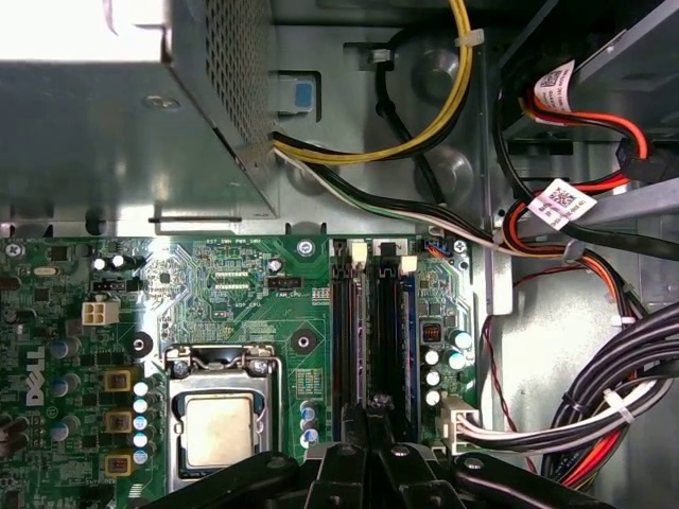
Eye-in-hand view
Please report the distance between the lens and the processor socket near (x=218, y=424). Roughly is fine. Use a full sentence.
The processor socket near (x=218, y=424) has a depth from the camera of 7 inches.
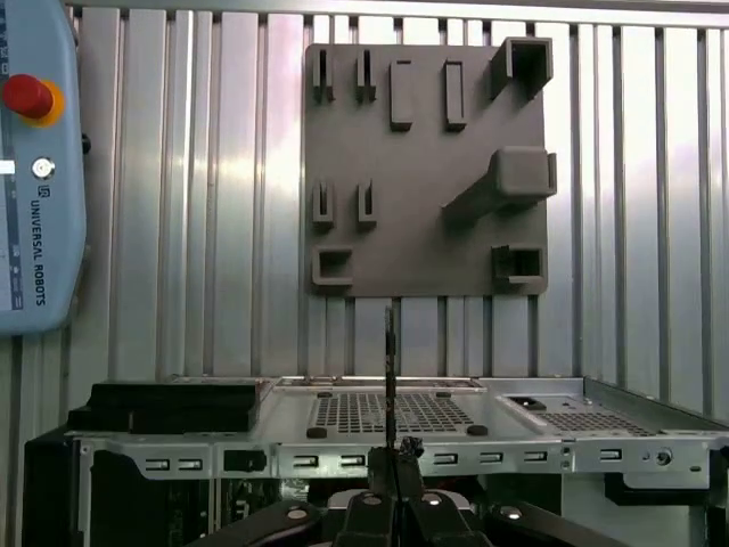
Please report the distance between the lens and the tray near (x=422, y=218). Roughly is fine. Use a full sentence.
The tray near (x=422, y=218) has a depth from the camera of 15 inches.
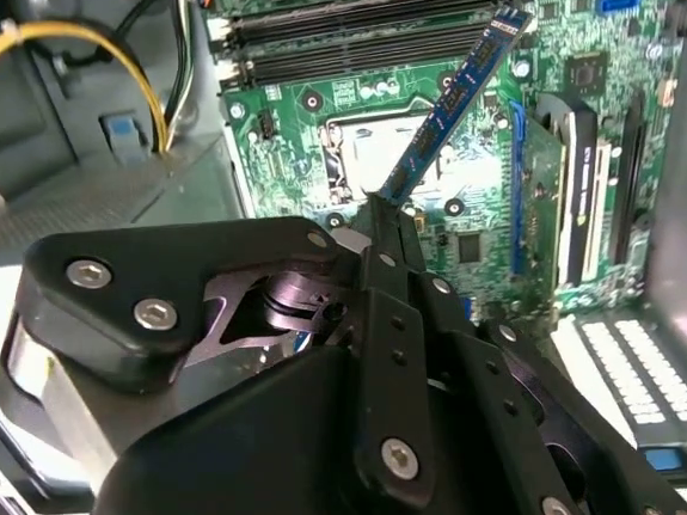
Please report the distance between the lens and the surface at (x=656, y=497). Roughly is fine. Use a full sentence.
The surface at (x=656, y=497) has a depth from the camera of 3 inches.
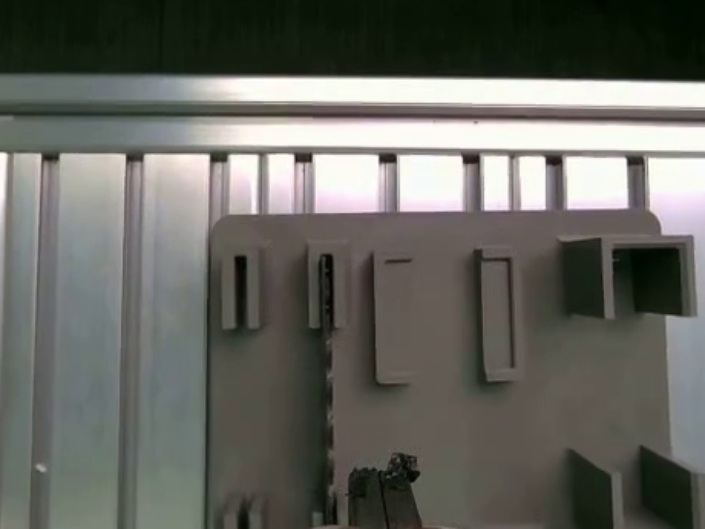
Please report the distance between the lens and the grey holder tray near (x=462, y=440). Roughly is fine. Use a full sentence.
The grey holder tray near (x=462, y=440) has a depth from the camera of 11 inches.
